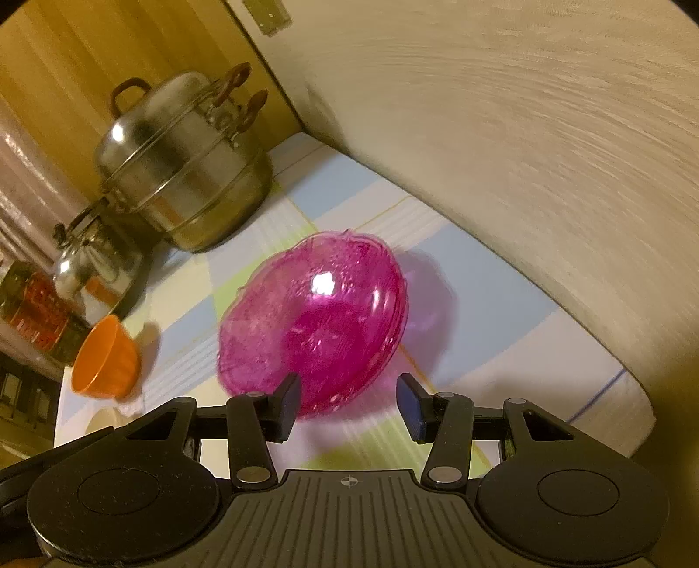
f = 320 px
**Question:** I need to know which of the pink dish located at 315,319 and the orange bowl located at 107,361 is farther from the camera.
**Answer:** That would be the orange bowl.

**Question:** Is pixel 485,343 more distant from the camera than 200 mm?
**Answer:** Yes

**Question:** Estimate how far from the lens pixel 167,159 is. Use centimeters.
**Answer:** That's 39.8 cm.

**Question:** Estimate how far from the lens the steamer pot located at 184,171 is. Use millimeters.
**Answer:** Roughly 417 mm.

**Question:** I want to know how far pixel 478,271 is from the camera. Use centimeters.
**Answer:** Somewhere near 27.7 cm.

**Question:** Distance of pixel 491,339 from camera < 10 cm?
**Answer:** No

